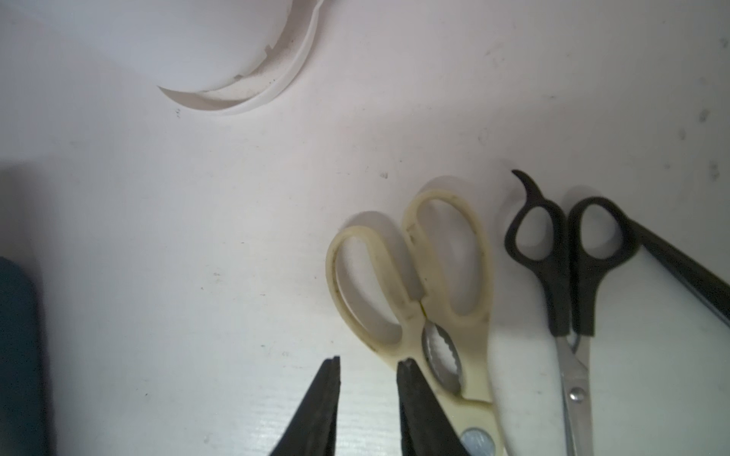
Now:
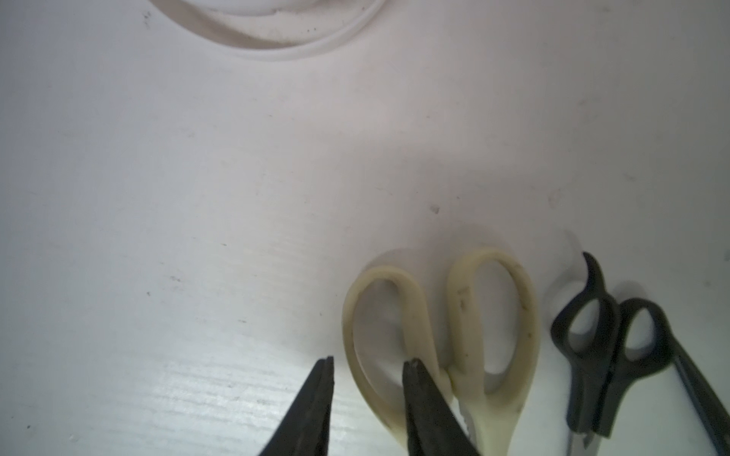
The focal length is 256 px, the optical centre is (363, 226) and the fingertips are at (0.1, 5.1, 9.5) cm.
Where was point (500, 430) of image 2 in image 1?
[473, 339]
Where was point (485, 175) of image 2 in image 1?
[417, 136]
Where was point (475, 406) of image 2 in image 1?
[445, 322]
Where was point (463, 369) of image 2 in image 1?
[426, 292]
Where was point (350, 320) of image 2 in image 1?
[332, 272]
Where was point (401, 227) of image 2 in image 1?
[360, 195]
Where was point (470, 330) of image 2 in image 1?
[424, 258]
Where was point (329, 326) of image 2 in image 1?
[322, 285]
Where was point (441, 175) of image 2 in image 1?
[383, 148]
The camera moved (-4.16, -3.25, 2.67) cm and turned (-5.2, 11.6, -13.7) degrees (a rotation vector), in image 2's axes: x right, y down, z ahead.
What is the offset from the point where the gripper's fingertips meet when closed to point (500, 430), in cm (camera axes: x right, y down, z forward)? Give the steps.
In image 1: (473, 339)
Lens distortion: small
With the camera's turn undone = (473, 339) rotated by (5.2, -11.6, 13.7) degrees = (389, 322)
Parallax in x = 389 - 500 = -111 px
Pixels from centre = 389 - 363 = 26 px
Depth = (focal length * move right - pixels from centre * move ahead) / parallax = (256 * (-4.16) - 26 * 2.67) / (-111) = (-1064.96 - 69.42) / (-111) = -1134.38 / (-111) = 10.2 cm
Right of the camera: about 5.4 cm
Down from the camera: about 7.6 cm
Offset = (right, down, depth) - fingertips = (5.4, 7.6, 10.2) - (0.1, 5.1, 9.5) = (5.3, 2.5, 0.7) cm
Is that point where the fingertips would close? no
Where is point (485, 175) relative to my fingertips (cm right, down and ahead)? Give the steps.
In image 1: (417, 136)
Lens distortion: small
With the camera's turn undone = (417, 136) rotated by (5.2, -11.6, 13.7) degrees = (388, 122)
Parallax in x = 388 - 485 = -97 px
Pixels from centre = 388 - 363 = 25 px
Depth = (focal length * move right - pixels from centre * move ahead) / parallax = (256 * (-4.16) - 25 * 2.67) / (-97) = (-1064.96 - 66.75) / (-97) = -1131.71 / (-97) = 11.7 cm
Right of the camera = (x - centre x) * depth / focal length = (485 - 363) * 11.7 / 256 = 5.6 cm
Down from the camera = (y - centre y) * depth / focal length = (175 - 226) * 11.7 / 256 = -2.3 cm
Offset = (right, down, depth) - fingertips = (5.6, -2.3, 11.7) - (0.1, 5.1, 9.5) = (5.5, -7.4, 2.2) cm
Is that point where the fingertips would close? no
